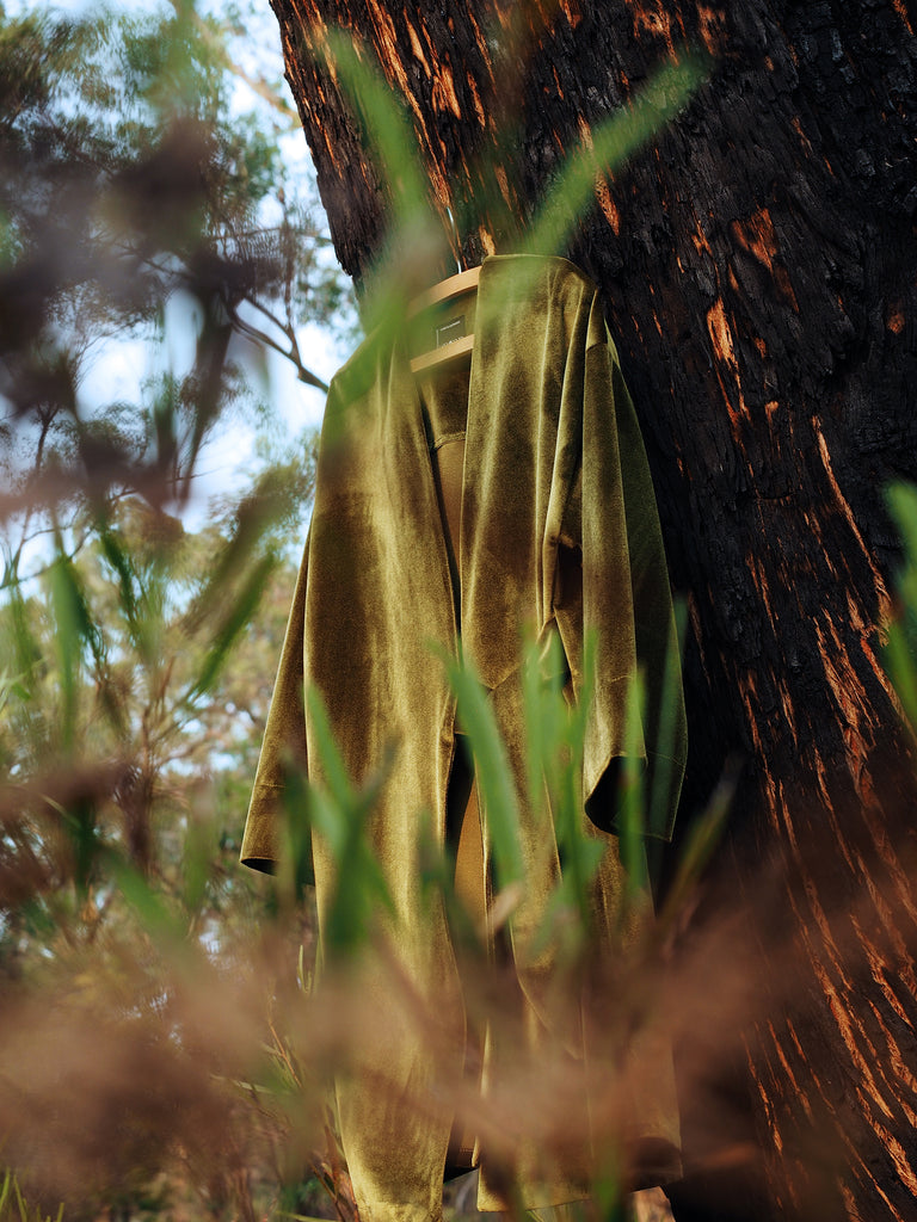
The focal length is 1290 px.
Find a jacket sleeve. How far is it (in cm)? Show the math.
Position in the image: (621, 603)
Opposite edges: (596, 302), (647, 833)
Apparent span = sqrt((647 - 596)**2 + (833 - 302)**2) = 533 px
Actual span ~ 55.0 cm
Distance = focal length * actual span / apparent span = 1290 * 55.0 / 533 = 133.1 cm
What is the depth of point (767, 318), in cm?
139.4
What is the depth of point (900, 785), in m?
1.27
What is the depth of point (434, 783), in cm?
143.3
